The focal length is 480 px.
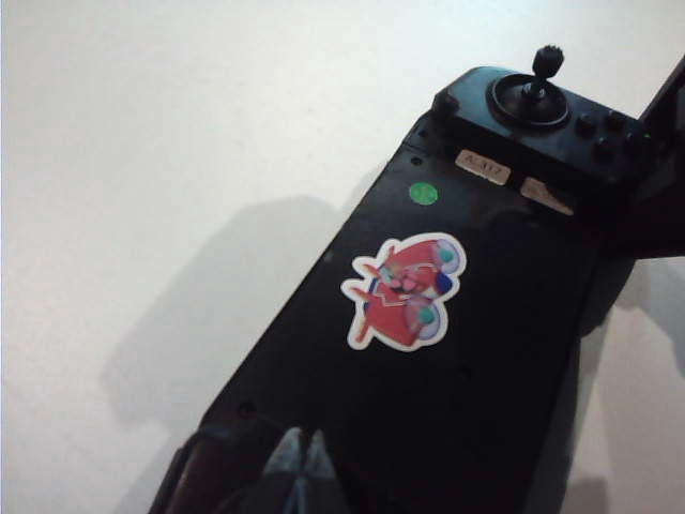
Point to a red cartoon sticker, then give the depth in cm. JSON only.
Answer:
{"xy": [406, 292], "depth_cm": 14.7}

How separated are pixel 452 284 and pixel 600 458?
79 millimetres

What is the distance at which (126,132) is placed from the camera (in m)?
0.191

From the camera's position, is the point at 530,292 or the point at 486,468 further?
the point at 530,292

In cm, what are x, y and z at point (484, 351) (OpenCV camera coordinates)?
(3.8, 2.7, 13.9)

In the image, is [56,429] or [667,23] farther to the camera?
[667,23]

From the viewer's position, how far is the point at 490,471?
4.77 inches

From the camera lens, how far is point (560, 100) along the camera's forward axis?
18.2cm

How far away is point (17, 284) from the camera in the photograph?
0.155 metres

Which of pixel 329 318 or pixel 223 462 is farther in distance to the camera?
pixel 329 318

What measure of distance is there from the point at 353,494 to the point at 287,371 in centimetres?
3.5

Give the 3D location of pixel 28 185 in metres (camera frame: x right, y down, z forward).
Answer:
(-0.114, -0.026, 0.172)

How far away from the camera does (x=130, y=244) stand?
0.169 metres

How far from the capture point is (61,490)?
0.131 m

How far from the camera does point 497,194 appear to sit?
0.563 feet

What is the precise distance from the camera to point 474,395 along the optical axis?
0.431 ft

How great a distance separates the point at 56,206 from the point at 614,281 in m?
0.208

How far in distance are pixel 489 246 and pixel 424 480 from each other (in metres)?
0.076
